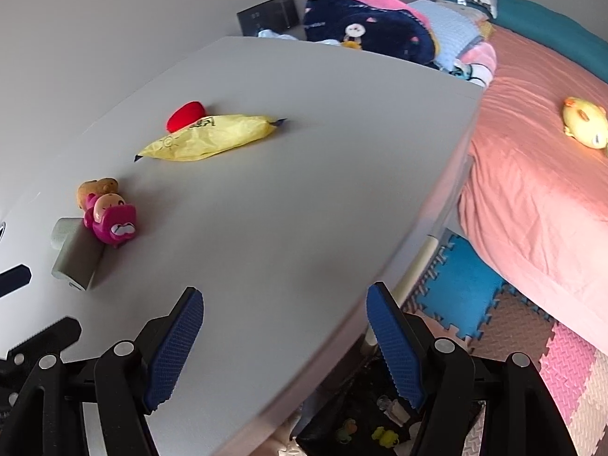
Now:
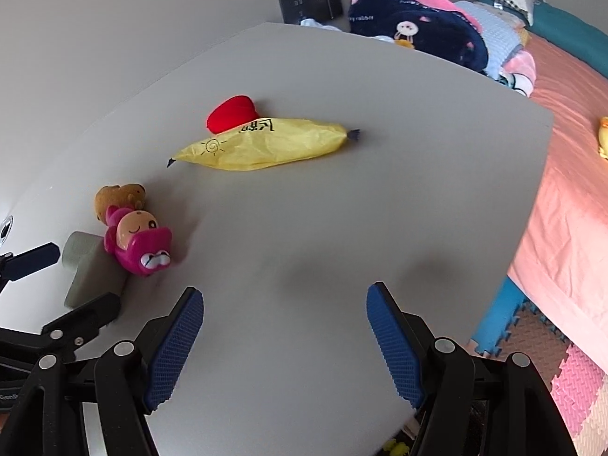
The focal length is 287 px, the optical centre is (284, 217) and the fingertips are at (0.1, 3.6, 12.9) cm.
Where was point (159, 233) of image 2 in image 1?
[126, 208]
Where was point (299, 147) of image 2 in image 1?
[233, 136]
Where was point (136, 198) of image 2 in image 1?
[110, 189]
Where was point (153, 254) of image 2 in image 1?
[121, 224]
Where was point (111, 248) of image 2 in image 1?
[89, 223]
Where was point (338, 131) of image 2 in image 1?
[261, 119]
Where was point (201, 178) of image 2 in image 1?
[162, 169]
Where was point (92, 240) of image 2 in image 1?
[75, 222]
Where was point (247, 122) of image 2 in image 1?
[195, 121]
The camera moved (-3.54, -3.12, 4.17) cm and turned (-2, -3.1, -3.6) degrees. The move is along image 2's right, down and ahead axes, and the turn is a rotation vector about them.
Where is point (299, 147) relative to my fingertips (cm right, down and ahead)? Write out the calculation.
Same point in image 1: (233, 136)
Lens distortion: small
With the camera's turn undone = (233, 136) rotated by (2, 3.1, 3.6) degrees = (254, 123)
Parallax in x = 254 - 299 = -45 px
Pixels from centre = 254 - 284 = -30 px
Depth = (focal length × move right - pixels from centre × move ahead) / parallax = (287 × (-3.54) - (-30) × 4.17) / (-45) = (-1015.98 - (-125.1)) / (-45) = -890.88 / (-45) = 19.8 cm
Right of the camera ≈ 1.1 cm
Down from the camera ≈ -5.0 cm
From the fingertips = (right, down, depth) - fingertips = (1.1, -5.0, 19.8) - (0.1, 3.6, 12.9) = (1.0, -8.6, 6.9) cm
Would the fingertips close on that exact spot? no
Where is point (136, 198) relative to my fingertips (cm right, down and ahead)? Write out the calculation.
Same point in image 1: (110, 189)
Lens distortion: too large to triangulate
Depth by eye ≈ 20.3 cm
Right of the camera ≈ -11.6 cm
Down from the camera ≈ -1.5 cm
From the fingertips = (right, down, depth) - fingertips = (-11.6, -1.5, 20.3) - (0.1, 3.6, 12.9) = (-11.7, -5.1, 7.4) cm
Would the fingertips close on that exact spot? no
